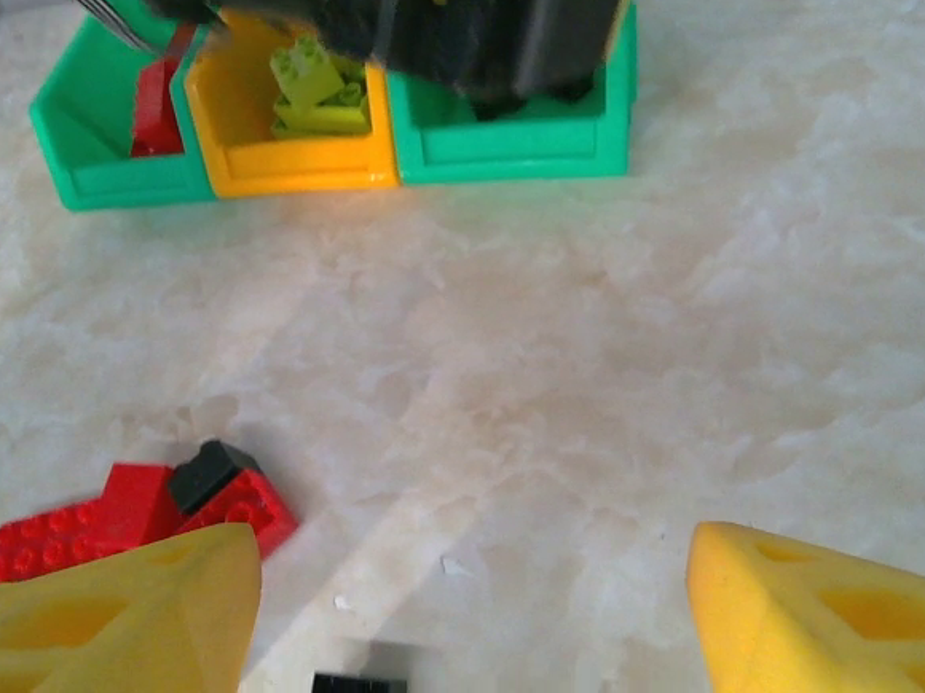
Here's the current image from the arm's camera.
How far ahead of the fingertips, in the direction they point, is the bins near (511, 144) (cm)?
about 25.8 cm

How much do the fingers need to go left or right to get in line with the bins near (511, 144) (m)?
0.021 m to the right

